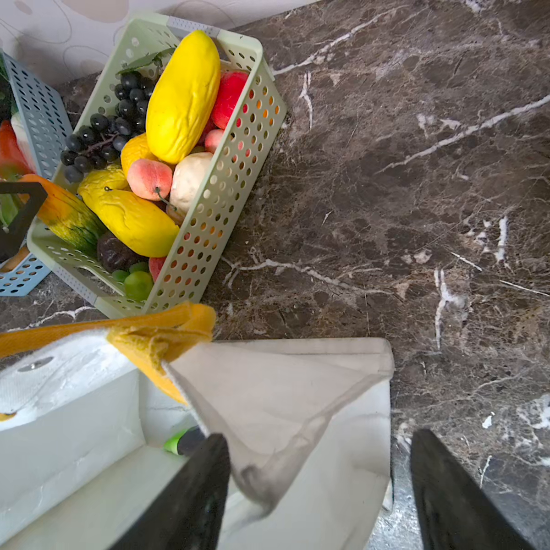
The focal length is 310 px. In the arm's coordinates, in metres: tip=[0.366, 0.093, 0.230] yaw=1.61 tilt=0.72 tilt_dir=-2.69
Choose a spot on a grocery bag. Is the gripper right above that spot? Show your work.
Grocery bag: pixel (35, 463)
Going straight down, the gripper lands at: (390, 371)
Gap right in the image ≈ -0.267 m
Gap up in the image ≈ -0.062 m
Image right, in the arm's axes = (cos(yaw), sin(yaw)) = (cos(1.61), sin(1.61)) = (-0.039, 0.999)
Image up, in the arm's axes = (-sin(yaw), cos(yaw)) = (-0.999, -0.039)
Move = gap right · image right + gap up · image up = -0.267 · (-0.039, 0.999) + (-0.062) · (-0.999, -0.039) = (0.072, -0.264) m
Goal = tip + move = (0.366, 0.093) + (0.072, -0.264) = (0.438, -0.171) m
Length of the move = √(0.072² + (-0.264)²) = 0.274 m
Lined up (within 0.02 m)? 0.274 ≥ 0.02, so no
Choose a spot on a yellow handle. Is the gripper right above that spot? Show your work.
Yellow handle: pixel (151, 338)
Going straight down, the gripper lands at: (390, 371)
Gap right in the image ≈ -0.076 m
Gap up in the image ≈ 0.031 m
Image right, in the arm's axes = (cos(yaw), sin(yaw)) = (cos(1.61), sin(1.61)) = (-0.039, 0.999)
Image up, in the arm's axes = (-sin(yaw), cos(yaw)) = (-0.999, -0.039)
Move = gap right · image right + gap up · image up = -0.076 · (-0.039, 0.999) + 0.031 · (-0.999, -0.039) = (-0.028, -0.077) m
Goal = tip + move = (0.366, 0.093) + (-0.028, -0.077) = (0.338, 0.016) m
Length of the move = √((-0.028)² + (-0.077)²) = 0.082 m
Lined up (within 0.02 m)? 0.082 ≥ 0.02, so no
